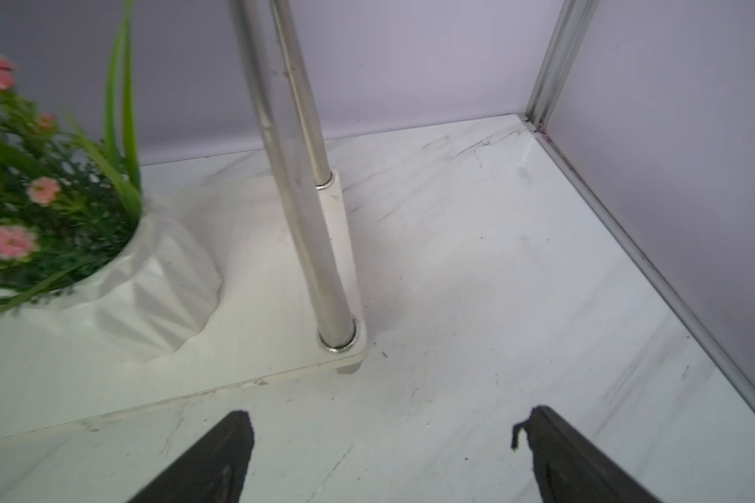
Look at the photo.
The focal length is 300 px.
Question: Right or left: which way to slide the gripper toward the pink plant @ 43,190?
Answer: left

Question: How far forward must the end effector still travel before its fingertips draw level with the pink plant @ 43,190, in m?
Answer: around 0.055 m

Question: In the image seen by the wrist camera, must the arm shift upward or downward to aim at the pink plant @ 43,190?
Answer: up

